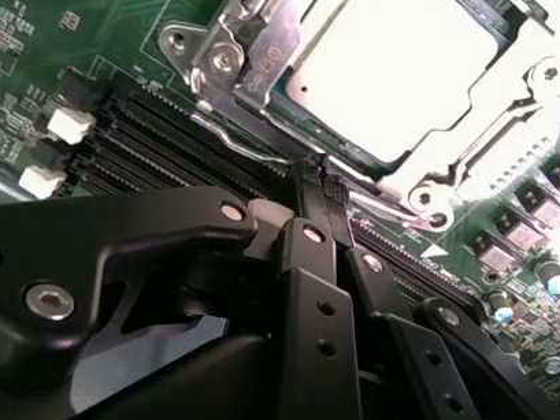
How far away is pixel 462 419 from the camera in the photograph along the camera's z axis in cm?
8.0

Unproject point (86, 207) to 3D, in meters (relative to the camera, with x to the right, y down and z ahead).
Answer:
(-0.033, 0.000, 0.092)

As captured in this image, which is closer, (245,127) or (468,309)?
(245,127)

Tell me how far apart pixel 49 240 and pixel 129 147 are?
0.260ft

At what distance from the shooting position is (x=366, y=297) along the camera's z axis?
110mm

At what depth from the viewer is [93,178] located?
0.524 feet

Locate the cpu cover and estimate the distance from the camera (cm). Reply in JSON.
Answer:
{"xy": [245, 4], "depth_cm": 13.2}

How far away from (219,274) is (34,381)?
4.5 centimetres

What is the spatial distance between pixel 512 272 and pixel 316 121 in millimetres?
89

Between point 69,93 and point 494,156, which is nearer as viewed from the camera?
point 69,93

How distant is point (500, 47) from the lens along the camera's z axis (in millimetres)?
137

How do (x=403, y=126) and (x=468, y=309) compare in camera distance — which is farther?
(x=468, y=309)

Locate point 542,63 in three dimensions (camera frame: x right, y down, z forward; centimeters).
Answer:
(6.6, -3.7, 13.8)

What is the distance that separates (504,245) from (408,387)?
102 millimetres

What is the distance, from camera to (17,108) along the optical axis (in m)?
0.153

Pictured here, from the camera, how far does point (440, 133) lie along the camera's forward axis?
0.149m

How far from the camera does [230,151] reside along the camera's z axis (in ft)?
0.521

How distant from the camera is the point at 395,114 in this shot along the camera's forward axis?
14.5 cm
